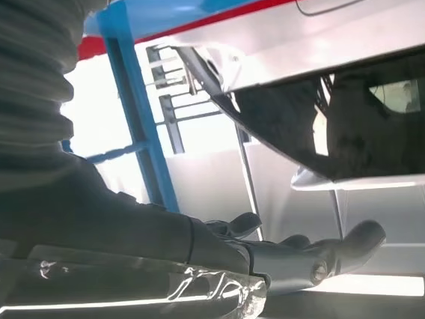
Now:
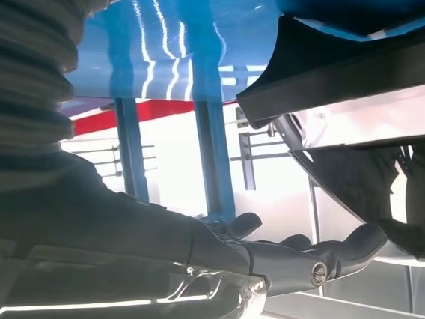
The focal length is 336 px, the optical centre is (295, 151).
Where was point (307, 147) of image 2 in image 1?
[225, 90]
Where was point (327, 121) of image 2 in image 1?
[240, 63]
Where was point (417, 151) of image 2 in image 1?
[323, 84]
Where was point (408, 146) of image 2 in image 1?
[315, 80]
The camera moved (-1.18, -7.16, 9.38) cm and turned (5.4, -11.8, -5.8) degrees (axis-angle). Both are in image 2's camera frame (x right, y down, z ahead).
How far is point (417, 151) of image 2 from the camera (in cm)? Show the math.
Same point in image 1: (323, 84)
Lens distortion: small
Without the rotation = (323, 84) rotated by (-5.4, 11.8, 5.8) degrees = (399, 121)
Parallax in y = 121 - 151 = -30 px
Pixels from centre = 121 - 151 = -30 px
Depth = (focal length * move down - pixels from centre * move ahead) / parallax = (336 * (-7.16) - (-30) * 9.38) / (-30) = (-2405.76 - (-281.4)) / (-30) = -2124.36 / (-30) = 70.8 cm
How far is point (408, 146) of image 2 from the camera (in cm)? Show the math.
Same point in image 1: (315, 80)
Lens distortion: small
Without the rotation = (315, 80) rotated by (-5.4, 11.8, 5.8) degrees = (391, 117)
Parallax in y = 117 - 146 = -29 px
Pixels from centre = 117 - 151 = -34 px
Depth = (focal length * move down - pixels from centre * move ahead) / parallax = (336 * (-7.16) - (-34) * 9.38) / (-29) = (-2405.76 - (-318.92)) / (-29) = -2086.84 / (-29) = 72.0 cm
